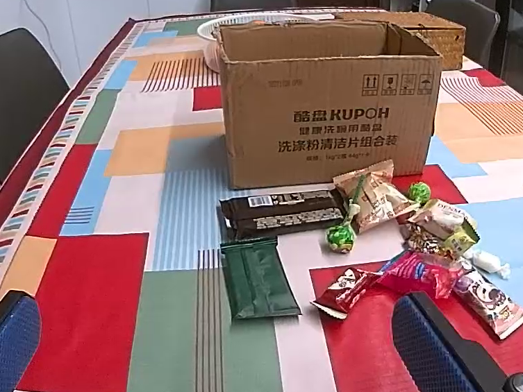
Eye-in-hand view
**If a tool sweeps the green packet at (257, 285) rightward in the camera image, does the green packet at (257, 285) get closer to the red wrapper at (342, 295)?**
yes

**Starting at the red wrapper in the picture, which horizontal direction leads away from the green packet at (257, 285), right or left?**
right

**If told to leave out the narrower object, which of the green packet at (257, 285) or the cardboard box at (323, 100) would you keep?**
the cardboard box

**Which one is the better candidate to cover up the other by being placed over it, the cardboard box at (323, 100) or the green packet at (257, 285)?**
the cardboard box

